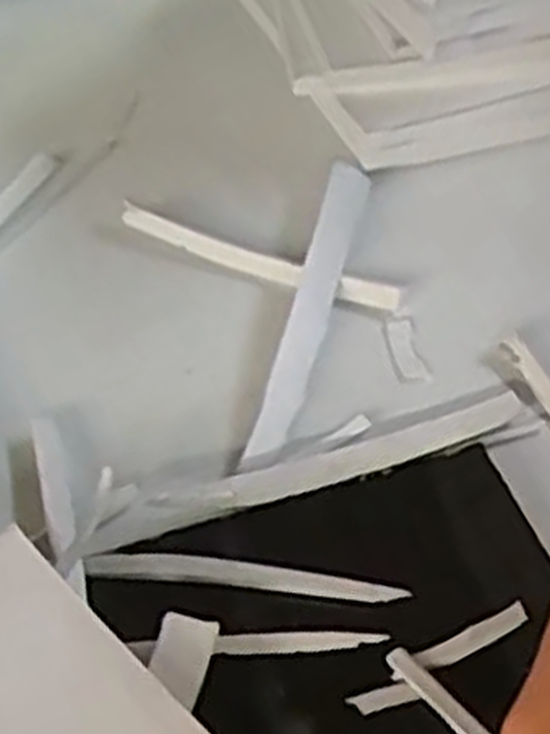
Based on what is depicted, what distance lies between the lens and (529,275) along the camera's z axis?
1.905ft

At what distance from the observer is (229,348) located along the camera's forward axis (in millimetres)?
561

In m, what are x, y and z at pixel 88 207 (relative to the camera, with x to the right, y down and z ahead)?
(-0.104, -0.089, 0.632)

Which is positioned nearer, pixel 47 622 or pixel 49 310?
pixel 47 622

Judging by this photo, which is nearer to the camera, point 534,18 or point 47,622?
point 47,622

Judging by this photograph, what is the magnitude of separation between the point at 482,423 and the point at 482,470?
28mm

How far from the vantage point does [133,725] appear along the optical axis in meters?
0.369

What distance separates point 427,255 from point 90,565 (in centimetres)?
25.4

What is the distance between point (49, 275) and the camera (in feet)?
1.972

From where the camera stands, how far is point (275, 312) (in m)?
0.573

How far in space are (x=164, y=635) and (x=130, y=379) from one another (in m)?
0.178

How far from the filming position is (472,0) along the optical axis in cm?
58.0

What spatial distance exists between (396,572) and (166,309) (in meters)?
0.214

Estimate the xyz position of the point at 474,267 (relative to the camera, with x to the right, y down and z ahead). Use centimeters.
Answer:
(10.6, -5.2, 58.5)

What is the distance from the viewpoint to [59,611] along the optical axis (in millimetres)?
388

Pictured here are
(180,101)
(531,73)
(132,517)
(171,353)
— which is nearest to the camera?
(132,517)

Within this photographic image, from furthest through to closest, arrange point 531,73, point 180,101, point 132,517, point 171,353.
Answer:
point 180,101 → point 531,73 → point 171,353 → point 132,517

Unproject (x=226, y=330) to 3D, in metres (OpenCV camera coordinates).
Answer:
(-0.025, -0.018, 0.572)

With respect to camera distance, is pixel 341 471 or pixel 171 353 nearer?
pixel 341 471

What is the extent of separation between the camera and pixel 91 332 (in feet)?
1.881

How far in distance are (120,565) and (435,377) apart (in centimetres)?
18.1

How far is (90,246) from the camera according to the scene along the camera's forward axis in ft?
2.023

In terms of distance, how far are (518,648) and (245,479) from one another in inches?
5.21
